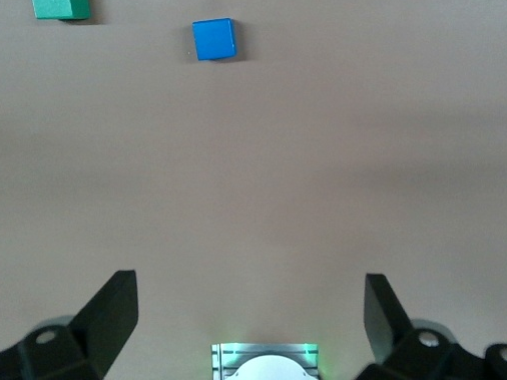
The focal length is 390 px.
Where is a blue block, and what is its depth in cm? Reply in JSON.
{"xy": [214, 38], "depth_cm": 50.4}
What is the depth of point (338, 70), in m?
0.570
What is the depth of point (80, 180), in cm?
61.3
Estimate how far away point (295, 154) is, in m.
0.606
